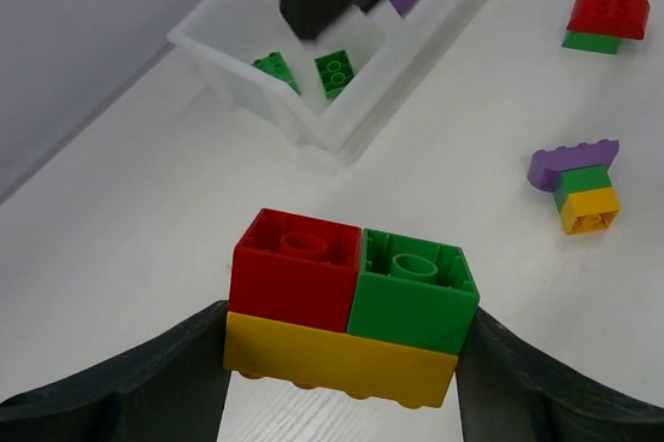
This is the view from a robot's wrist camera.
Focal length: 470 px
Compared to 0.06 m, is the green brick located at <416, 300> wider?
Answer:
no
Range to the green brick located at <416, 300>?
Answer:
The camera is 118 mm from the green brick located at <416, 300>.
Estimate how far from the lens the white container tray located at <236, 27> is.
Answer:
The white container tray located at <236, 27> sits about 453 mm away.
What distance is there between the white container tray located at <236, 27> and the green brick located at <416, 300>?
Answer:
Best guess: 430 mm.
